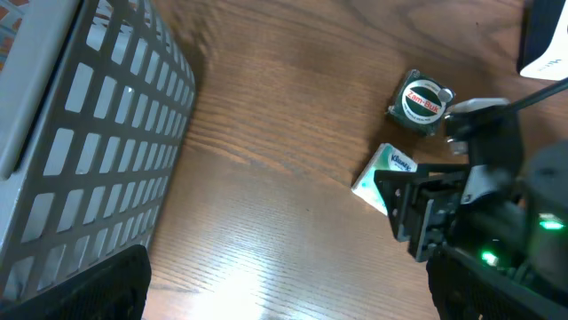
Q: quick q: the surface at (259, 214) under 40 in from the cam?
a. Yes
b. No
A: a
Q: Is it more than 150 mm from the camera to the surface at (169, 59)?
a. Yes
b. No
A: a
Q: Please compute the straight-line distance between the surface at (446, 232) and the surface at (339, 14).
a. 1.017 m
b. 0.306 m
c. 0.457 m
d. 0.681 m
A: b
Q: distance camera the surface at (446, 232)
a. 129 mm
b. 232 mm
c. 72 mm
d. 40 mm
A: b
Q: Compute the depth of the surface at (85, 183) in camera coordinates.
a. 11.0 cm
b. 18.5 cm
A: b
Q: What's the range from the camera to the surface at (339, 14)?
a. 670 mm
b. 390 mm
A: b
